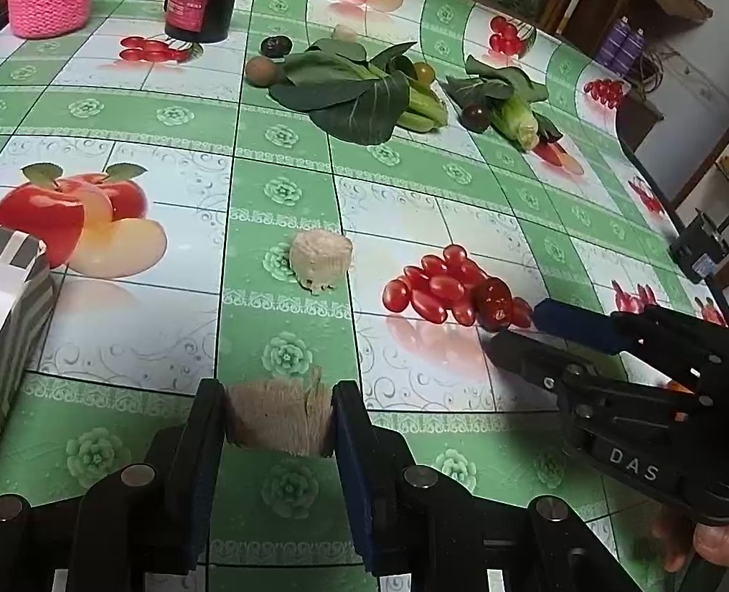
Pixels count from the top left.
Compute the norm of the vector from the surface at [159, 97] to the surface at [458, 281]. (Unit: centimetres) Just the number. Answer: 21.8
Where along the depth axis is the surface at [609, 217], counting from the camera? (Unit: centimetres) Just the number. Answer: 38.7
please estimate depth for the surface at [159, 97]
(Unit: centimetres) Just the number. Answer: 24.4
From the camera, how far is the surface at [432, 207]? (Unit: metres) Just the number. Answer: 0.269
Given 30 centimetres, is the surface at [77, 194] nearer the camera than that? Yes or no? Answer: yes
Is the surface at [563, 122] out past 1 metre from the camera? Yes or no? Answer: no
